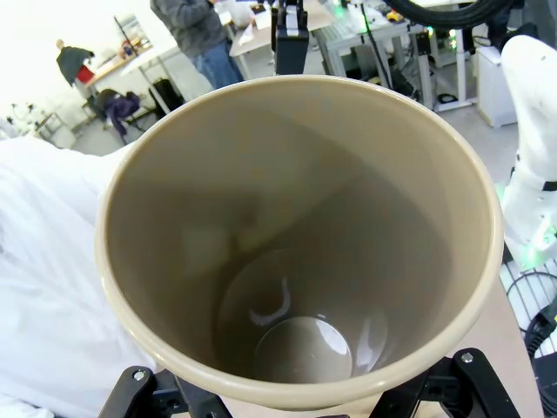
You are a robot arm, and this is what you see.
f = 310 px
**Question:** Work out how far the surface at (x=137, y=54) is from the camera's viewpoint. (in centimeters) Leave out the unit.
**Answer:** 315.2

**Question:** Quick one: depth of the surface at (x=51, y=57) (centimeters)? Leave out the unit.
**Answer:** 319.3

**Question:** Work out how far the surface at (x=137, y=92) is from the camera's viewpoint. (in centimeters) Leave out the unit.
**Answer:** 338.7

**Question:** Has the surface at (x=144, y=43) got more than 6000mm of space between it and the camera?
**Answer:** no

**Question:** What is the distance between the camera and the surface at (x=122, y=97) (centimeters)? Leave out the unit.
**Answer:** 299.5

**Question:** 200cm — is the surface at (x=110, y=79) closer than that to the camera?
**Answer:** no

